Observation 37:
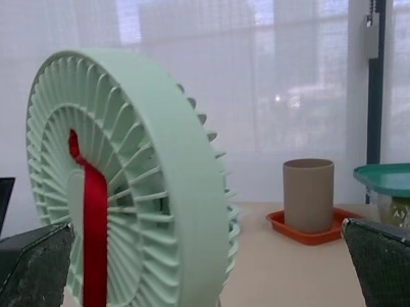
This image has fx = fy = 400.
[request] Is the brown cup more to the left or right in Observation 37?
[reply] right
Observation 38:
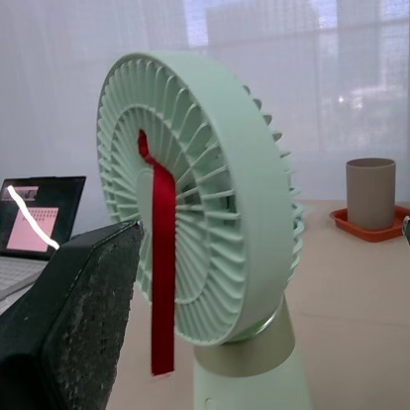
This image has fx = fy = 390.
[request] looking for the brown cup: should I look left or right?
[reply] right
